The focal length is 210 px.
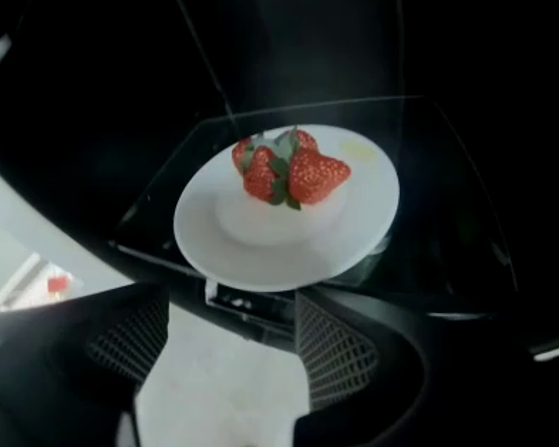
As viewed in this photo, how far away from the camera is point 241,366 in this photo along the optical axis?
0.665m

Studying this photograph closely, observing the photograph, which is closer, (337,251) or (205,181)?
(337,251)

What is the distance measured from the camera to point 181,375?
26.18 inches

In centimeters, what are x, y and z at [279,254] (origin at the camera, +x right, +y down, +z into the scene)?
(0.0, 1.6, 11.5)

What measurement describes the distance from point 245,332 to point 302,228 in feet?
1.729

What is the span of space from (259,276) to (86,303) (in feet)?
0.246

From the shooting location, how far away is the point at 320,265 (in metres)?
0.108

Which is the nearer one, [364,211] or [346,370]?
[346,370]

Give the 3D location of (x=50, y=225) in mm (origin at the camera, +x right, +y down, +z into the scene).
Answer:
(-196, 12, 124)

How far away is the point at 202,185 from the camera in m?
0.156

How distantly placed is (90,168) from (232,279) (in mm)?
170

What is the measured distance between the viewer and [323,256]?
110mm

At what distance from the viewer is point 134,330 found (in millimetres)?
62

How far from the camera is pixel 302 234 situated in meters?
0.120

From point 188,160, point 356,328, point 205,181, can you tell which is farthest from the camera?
point 188,160

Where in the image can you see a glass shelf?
(451, 227)

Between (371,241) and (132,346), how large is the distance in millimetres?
112

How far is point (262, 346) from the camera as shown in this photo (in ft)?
2.266
